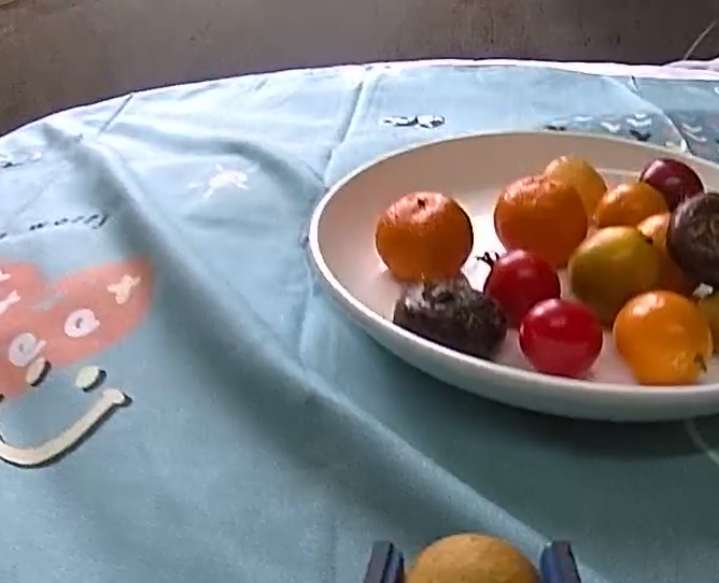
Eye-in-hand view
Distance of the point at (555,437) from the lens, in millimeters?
The point at (555,437) lies at roughly 223 mm from the camera.

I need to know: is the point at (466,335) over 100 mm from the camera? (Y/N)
Y.

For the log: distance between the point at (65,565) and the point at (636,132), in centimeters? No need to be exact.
As the crow flies, the point at (65,565) to the point at (636,132) is 42 cm.

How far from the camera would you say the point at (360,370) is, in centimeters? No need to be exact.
The distance between the lens and the point at (360,370) is 26 cm.

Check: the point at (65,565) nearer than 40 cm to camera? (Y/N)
Y.

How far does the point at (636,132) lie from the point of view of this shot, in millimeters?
The point at (636,132) lies at roughly 420 mm from the camera.

